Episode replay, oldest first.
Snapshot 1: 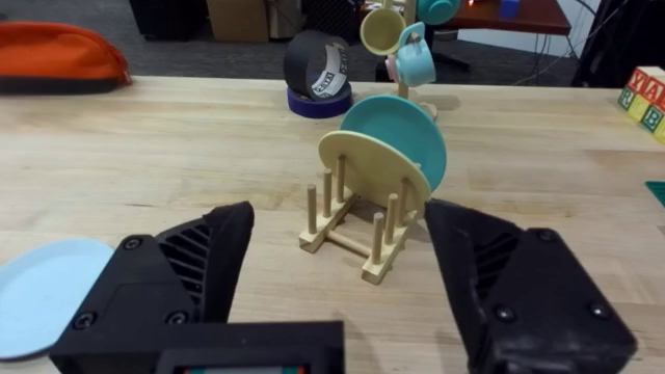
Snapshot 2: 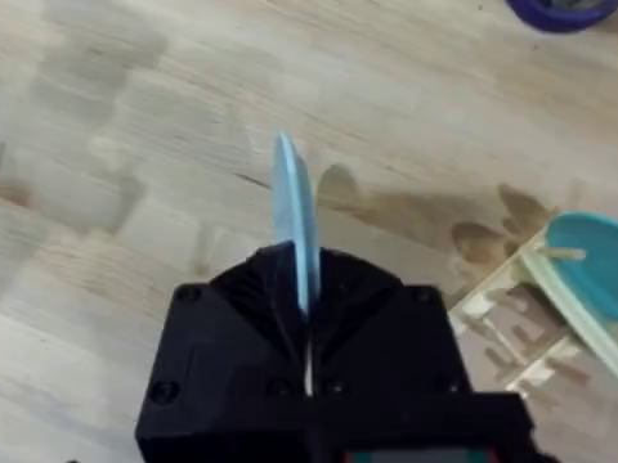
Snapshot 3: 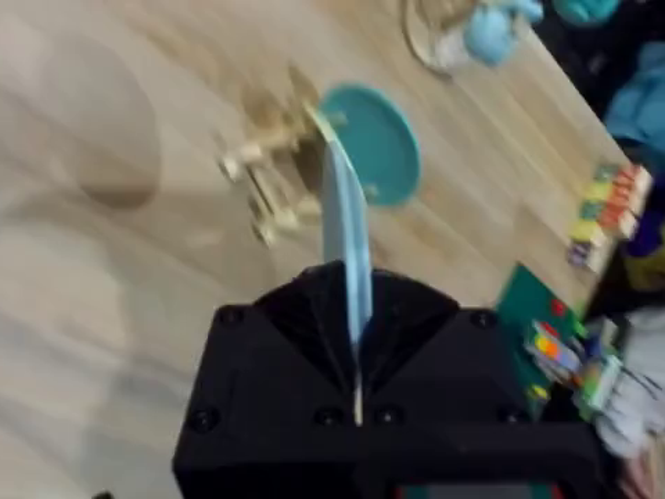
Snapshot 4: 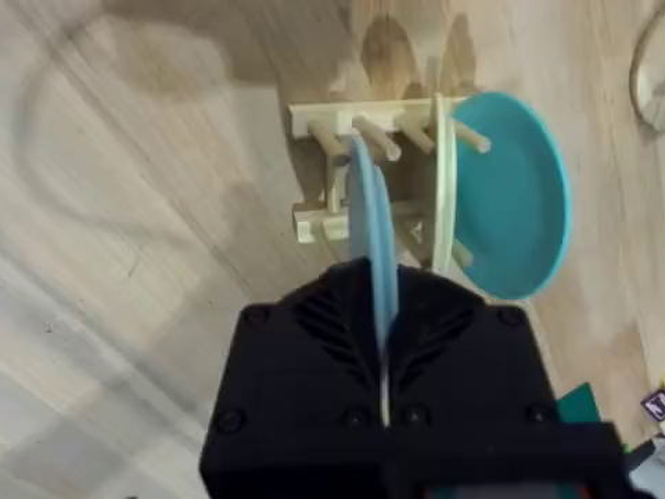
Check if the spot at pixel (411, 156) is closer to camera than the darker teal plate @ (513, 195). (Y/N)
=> N.
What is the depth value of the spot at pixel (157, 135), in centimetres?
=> 28.5
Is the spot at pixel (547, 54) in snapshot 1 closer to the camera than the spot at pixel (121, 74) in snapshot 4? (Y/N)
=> N.
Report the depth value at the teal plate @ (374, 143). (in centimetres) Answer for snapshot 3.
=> 41.2
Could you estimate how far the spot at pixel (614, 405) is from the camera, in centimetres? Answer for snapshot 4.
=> 51.9
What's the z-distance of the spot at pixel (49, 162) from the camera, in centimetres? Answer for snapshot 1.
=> 47.3
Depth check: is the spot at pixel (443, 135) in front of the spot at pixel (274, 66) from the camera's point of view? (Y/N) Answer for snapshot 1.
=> Y.
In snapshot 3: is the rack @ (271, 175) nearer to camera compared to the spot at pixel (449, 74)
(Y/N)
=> Y.
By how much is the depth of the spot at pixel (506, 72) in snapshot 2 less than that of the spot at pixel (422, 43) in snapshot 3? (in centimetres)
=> 14.1
